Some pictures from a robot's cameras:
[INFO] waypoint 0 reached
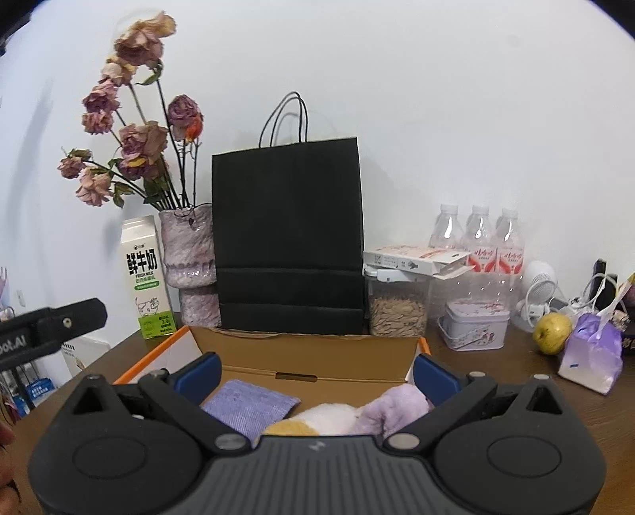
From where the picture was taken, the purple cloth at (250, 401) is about 30.8 centimeters away.
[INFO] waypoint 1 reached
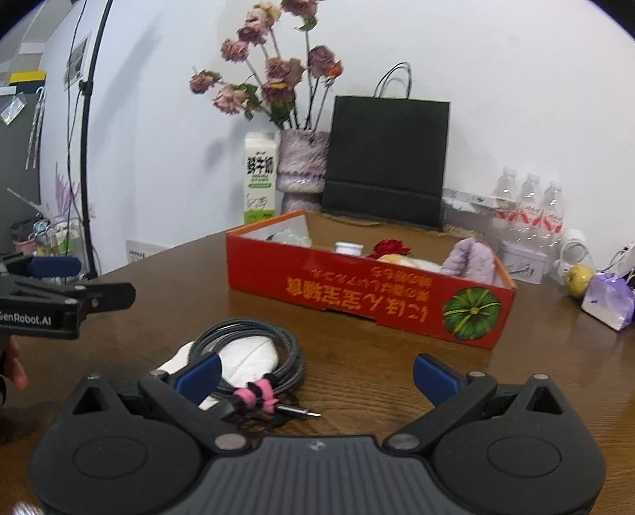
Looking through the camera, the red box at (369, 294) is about 29.8 centimeters away.
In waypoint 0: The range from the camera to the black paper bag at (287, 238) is 46.0 centimeters.
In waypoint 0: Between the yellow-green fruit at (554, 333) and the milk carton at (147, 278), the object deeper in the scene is the milk carton.
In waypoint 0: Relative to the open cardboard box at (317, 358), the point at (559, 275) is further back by 9.7 centimeters.
